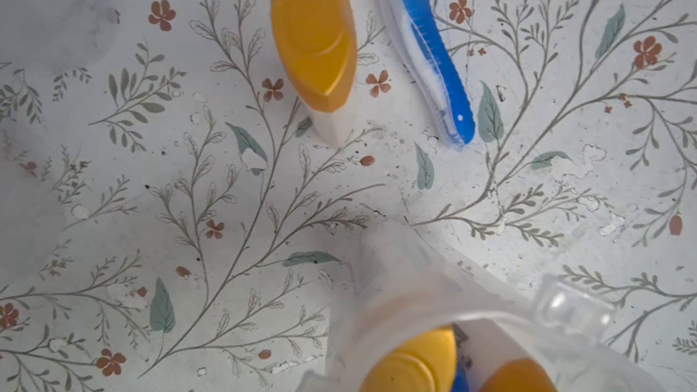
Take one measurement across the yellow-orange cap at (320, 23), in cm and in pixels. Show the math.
True size ≈ 2.5 cm
Opposite edges: (273, 32), (353, 18)
Size in pixels = √((353 - 273)² + (32 - 18)²) = 81 px
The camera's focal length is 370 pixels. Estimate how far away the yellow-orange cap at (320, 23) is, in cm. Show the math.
Distance from the camera = focal length × true size / size in pixels = 370 × 2.5 / 81 = 11.4 cm
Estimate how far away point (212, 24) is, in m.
0.22
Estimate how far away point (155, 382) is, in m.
0.25
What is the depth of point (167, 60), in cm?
22.7
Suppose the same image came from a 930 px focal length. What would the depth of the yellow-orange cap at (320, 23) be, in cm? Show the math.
Distance from the camera = focal length × true size / size in pixels = 930 × 2.5 / 81 = 28.7 cm
